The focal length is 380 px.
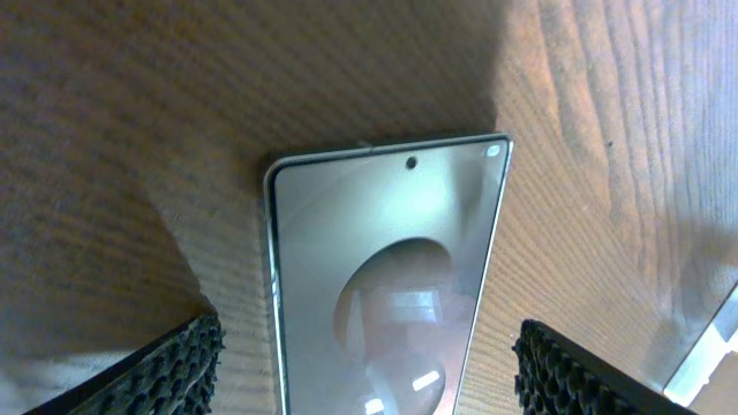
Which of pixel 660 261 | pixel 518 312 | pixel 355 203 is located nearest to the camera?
pixel 355 203

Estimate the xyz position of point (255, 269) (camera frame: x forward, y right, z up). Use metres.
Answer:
(0.099, -0.031, -0.016)

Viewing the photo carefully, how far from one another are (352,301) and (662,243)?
27.7cm

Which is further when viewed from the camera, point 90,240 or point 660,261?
point 660,261

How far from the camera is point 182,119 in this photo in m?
0.076

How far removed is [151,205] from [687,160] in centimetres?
30.0

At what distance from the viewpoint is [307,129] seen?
0.092 m

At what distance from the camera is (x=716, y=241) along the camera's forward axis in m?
0.367

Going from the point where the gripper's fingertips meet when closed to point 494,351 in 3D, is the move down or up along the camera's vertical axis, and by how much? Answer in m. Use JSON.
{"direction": "down", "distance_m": 0.040}

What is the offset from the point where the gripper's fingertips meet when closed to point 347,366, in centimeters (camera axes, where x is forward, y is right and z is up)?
(2.3, -0.7, -1.6)

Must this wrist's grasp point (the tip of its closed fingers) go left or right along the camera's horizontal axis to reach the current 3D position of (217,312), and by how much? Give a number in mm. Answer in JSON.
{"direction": "left", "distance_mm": 40}

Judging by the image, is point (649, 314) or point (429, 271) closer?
point (429, 271)

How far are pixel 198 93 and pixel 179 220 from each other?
0.028m

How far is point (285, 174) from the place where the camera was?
0.267ft

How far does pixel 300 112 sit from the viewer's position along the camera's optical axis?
89 millimetres

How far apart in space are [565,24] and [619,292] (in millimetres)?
215

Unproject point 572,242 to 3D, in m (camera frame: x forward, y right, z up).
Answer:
(0.192, 0.104, -0.018)

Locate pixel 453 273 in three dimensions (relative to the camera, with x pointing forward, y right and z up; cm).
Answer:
(12.7, 2.8, -2.2)

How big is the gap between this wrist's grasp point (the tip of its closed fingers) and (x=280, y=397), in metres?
0.040

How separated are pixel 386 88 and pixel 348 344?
0.248 ft

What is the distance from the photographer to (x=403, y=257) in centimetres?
11.1

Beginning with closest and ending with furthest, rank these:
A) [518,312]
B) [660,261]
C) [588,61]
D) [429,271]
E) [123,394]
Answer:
[123,394], [429,271], [588,61], [518,312], [660,261]

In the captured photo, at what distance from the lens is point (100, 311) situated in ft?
0.269

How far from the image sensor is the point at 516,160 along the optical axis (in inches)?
5.55

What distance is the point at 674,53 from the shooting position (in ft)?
0.574

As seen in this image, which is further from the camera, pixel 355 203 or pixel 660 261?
pixel 660 261
